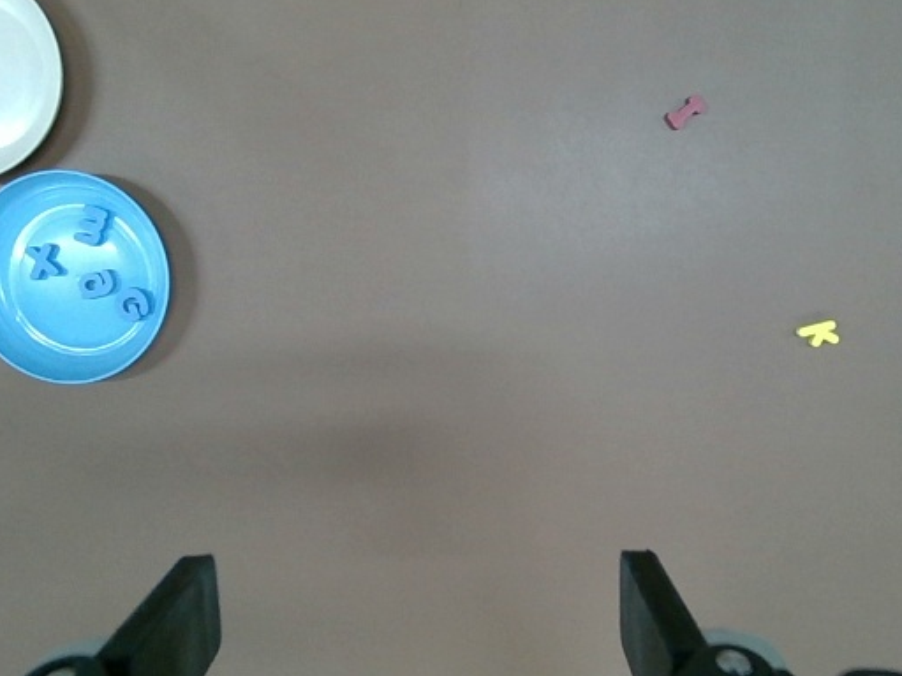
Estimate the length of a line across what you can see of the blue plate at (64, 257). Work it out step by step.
Real span ≈ 19.7 cm
Edges: (66, 171), (66, 382)
Apparent span = 382 − 171 = 211 px
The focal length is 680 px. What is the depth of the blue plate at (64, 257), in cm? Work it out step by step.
Depth = focal length × real span ÷ apparent span = 680 × 19.7 ÷ 211 = 63.5 cm
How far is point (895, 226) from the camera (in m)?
0.615
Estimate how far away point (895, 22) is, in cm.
59.7
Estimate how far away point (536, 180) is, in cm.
62.5
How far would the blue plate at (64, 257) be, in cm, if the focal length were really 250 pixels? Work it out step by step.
Depth = focal length × real span ÷ apparent span = 250 × 19.7 ÷ 211 = 23.3 cm
